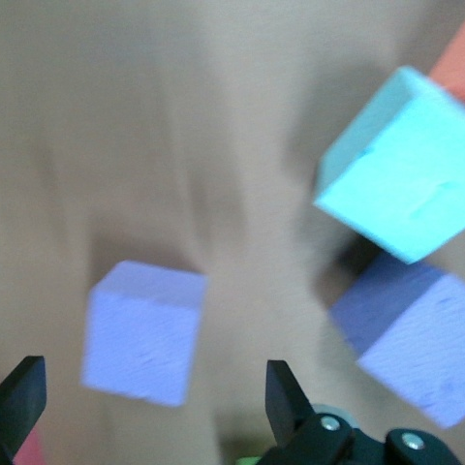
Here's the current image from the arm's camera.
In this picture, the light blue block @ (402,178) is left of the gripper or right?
Hmm, right.
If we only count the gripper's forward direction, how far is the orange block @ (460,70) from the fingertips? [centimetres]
3.2 cm or so.
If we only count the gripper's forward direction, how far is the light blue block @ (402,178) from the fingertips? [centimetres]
Approximately 1.0 cm.
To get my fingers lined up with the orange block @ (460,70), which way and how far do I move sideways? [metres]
It's 0.148 m right.
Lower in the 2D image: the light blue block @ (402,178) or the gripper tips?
In the 2D image, the gripper tips appear lower than the light blue block @ (402,178).
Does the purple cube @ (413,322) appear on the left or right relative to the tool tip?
My answer: right.
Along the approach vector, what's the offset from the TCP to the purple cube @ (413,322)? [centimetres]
1.8 cm from the fingertips.
